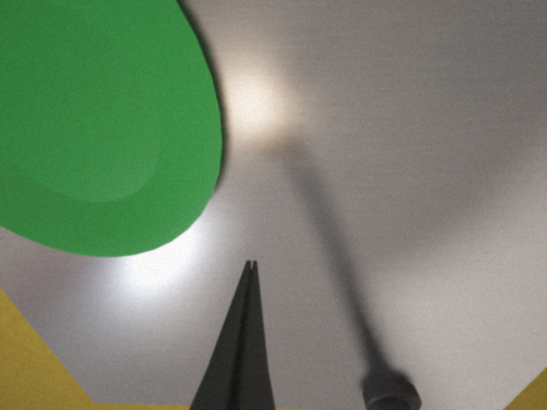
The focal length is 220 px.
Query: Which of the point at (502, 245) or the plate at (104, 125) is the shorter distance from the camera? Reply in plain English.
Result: The plate at (104, 125) is closer.
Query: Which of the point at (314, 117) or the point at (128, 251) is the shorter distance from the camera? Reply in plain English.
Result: The point at (314, 117) is closer.
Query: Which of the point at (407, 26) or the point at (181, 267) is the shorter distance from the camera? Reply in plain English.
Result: The point at (407, 26) is closer.
